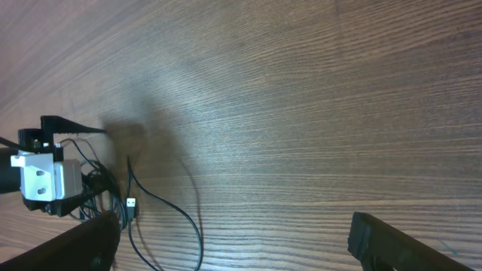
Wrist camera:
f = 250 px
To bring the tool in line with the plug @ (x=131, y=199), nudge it left.
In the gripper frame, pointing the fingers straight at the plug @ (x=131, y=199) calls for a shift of 16.0 cm left and 16.6 cm down.
